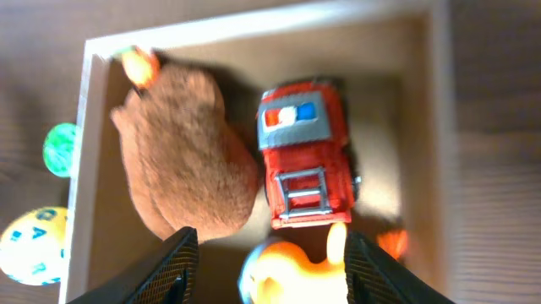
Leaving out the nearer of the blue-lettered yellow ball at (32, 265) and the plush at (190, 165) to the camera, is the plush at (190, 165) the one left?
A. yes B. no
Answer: B
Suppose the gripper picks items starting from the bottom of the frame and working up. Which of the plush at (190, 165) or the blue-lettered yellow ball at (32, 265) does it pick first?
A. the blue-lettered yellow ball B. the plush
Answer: A
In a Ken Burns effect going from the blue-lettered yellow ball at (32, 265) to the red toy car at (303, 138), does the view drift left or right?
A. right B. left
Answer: A
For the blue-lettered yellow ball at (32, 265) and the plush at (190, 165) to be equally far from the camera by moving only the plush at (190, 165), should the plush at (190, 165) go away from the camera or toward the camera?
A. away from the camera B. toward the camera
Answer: A
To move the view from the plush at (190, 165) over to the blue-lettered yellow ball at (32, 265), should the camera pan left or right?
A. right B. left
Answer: B
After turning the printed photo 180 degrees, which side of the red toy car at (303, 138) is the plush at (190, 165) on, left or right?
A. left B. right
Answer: B
